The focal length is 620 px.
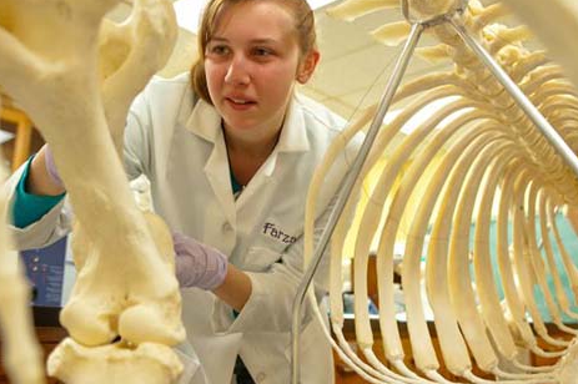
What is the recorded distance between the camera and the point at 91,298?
404 mm

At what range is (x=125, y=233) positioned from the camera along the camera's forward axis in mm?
406

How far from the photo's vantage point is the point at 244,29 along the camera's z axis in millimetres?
1000

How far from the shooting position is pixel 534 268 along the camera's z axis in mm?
1348

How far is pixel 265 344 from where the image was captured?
118 cm

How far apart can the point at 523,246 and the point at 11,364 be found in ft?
4.22

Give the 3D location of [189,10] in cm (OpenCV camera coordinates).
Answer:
(-42, -77, 265)

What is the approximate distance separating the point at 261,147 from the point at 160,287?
2.58 feet

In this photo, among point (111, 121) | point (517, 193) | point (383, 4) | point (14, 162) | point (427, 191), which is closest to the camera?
point (111, 121)

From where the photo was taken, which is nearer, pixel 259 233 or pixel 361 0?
pixel 361 0

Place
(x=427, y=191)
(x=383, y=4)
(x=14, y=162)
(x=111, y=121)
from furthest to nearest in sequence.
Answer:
(x=14, y=162) > (x=427, y=191) > (x=383, y=4) > (x=111, y=121)

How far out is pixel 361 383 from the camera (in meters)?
1.90

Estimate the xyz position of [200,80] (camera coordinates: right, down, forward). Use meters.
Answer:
(-0.16, -0.21, 1.15)

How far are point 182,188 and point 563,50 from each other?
0.92 m

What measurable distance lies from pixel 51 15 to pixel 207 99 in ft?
2.55

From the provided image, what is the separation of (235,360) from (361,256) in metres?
0.33

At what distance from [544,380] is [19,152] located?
283 cm

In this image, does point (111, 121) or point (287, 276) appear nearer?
point (111, 121)

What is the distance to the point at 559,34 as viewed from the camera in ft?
0.85

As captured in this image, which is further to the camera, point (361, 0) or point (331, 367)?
point (331, 367)

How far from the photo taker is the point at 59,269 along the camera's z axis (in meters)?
1.66

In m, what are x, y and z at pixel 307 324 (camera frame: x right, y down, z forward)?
(0.04, 0.25, 1.17)

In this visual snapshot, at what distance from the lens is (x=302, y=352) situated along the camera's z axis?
1.18 metres
